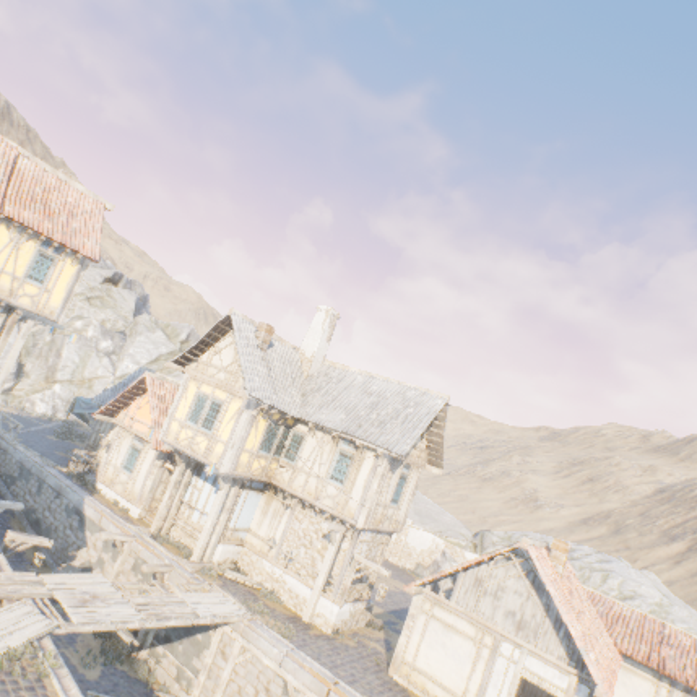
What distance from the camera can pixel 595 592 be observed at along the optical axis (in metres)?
26.5

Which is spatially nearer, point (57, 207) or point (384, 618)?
point (57, 207)

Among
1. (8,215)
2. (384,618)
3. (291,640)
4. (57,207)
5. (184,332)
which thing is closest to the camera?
(291,640)

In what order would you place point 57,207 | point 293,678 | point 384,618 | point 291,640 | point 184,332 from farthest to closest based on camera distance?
point 184,332, point 384,618, point 57,207, point 291,640, point 293,678

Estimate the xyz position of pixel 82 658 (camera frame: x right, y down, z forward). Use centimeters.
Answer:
(-893, 1038, 1647)

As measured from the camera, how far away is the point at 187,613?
1514 cm

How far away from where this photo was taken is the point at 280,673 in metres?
15.7

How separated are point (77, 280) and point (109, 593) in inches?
508

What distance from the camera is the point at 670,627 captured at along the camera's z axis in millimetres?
24715

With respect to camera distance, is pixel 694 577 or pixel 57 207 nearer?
pixel 57 207

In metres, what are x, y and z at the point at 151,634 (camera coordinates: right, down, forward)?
(-7.20, 10.42, 18.20)

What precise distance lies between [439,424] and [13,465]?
21633 millimetres

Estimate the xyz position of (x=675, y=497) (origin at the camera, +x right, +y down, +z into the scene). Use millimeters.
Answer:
(48195, 22501, 82845)

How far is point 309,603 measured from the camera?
19.5 metres

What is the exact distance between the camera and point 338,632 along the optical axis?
1950cm

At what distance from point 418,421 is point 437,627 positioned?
23.5 feet

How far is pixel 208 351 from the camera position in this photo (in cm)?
2168

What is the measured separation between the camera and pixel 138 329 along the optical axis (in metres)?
55.4

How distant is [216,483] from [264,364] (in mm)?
5650

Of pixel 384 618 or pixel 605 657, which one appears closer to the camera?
pixel 605 657

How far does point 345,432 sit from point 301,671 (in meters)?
8.27

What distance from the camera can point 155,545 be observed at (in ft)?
65.6

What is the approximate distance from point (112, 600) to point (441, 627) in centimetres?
1055
